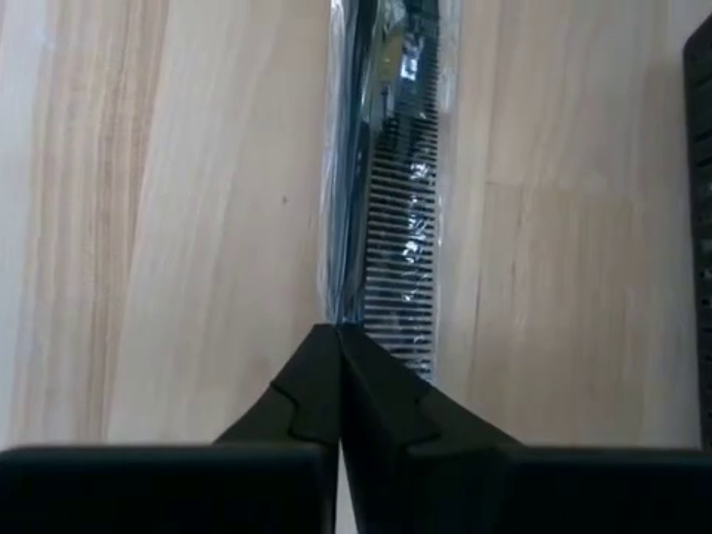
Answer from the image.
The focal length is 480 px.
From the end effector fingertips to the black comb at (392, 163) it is 0.047 m.
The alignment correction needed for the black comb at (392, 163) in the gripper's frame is 0.014 m right and 0.038 m up.
